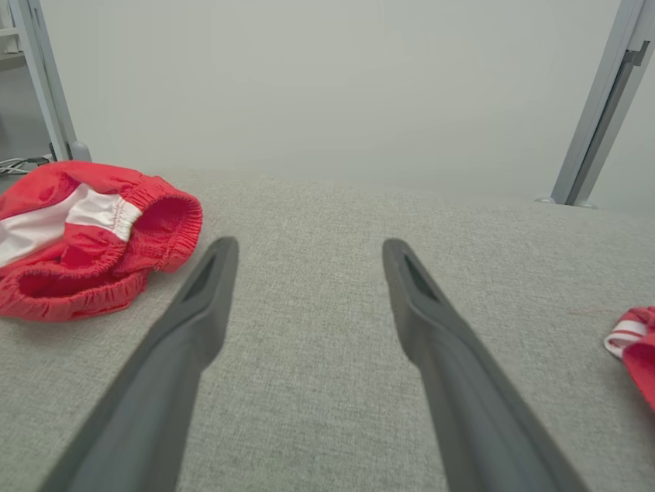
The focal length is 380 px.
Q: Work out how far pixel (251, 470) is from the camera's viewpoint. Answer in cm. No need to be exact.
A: 17 centimetres
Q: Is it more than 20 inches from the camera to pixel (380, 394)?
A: Nope
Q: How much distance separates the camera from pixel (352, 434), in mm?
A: 179 millimetres
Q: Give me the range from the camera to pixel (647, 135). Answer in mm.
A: 585 millimetres
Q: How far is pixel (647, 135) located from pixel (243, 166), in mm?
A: 703 millimetres
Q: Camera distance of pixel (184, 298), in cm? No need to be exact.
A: 8 centimetres
